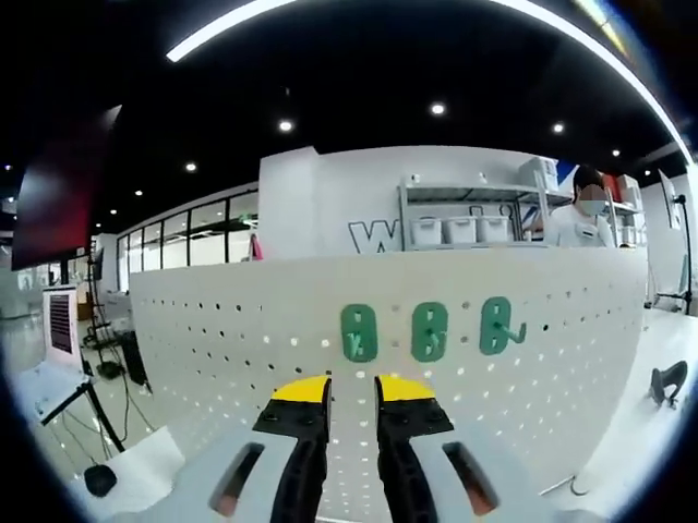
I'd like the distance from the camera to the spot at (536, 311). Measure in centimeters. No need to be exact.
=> Looks like 14 centimeters.
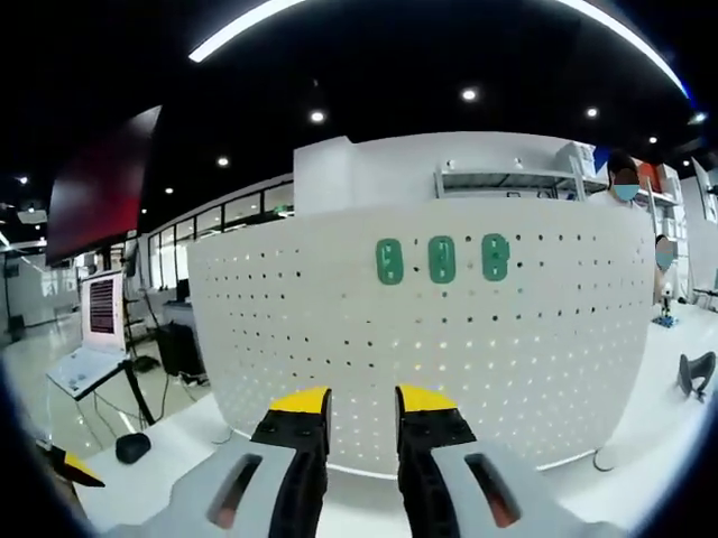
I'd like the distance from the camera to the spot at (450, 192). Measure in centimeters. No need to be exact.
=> Looks like 235 centimeters.
